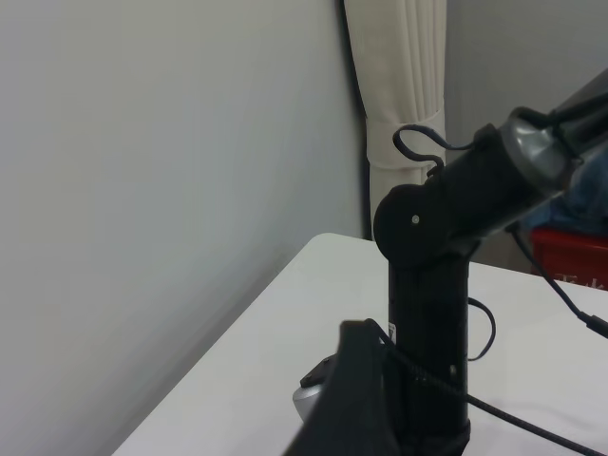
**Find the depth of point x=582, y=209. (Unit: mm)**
About 1761 millimetres

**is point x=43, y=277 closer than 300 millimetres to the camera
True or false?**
False

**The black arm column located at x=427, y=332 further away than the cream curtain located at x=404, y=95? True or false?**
False

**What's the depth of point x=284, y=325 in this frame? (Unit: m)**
About 0.930 metres

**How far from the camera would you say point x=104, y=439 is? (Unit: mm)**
About 906 millimetres

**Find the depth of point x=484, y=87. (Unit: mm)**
About 1580 millimetres

